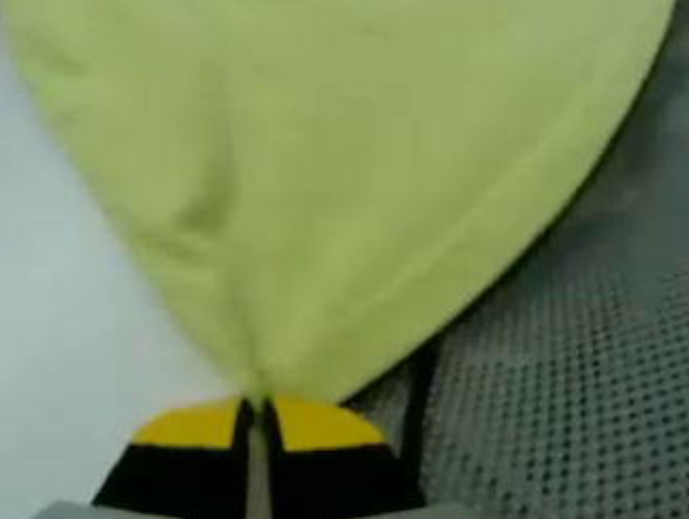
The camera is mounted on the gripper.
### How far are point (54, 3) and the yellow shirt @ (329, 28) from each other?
Point (54, 3) and the yellow shirt @ (329, 28) are 110 mm apart.

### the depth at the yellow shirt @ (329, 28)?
The yellow shirt @ (329, 28) sits 143 mm from the camera.

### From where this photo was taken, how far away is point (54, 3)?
Point (54, 3) appears at a camera distance of 129 mm.

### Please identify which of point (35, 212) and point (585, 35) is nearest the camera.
Weighing point (35, 212) against point (585, 35) for camera distance, the nearer is point (35, 212).

